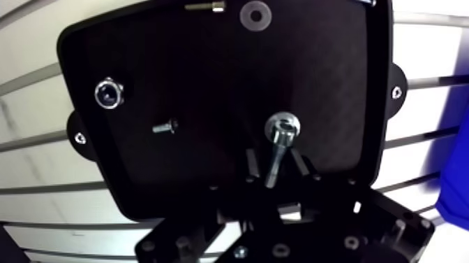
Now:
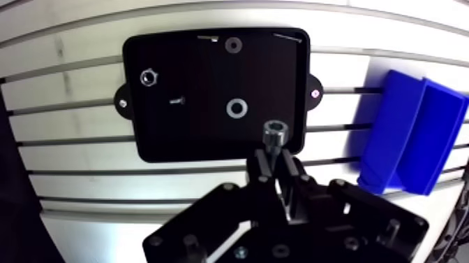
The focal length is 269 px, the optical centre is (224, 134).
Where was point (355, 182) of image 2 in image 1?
[430, 204]
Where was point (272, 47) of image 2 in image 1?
[326, 14]
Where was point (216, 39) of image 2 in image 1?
[222, 7]
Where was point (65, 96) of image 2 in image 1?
[9, 132]
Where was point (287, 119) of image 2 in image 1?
[353, 135]
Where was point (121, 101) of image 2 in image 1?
[77, 135]
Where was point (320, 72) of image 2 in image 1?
[401, 55]
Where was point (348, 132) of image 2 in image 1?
[431, 142]
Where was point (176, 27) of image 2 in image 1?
out of view
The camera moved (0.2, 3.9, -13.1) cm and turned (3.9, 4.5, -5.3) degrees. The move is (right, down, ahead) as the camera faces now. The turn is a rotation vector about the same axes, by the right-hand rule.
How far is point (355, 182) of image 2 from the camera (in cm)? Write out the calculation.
In image 1: (430, 204)
Lens distortion: too large to triangulate
Depth by eye ≈ 36.3 cm
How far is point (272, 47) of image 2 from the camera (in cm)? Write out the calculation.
In image 1: (326, 14)
Lens distortion: too large to triangulate
Depth by eye ≈ 27.8 cm
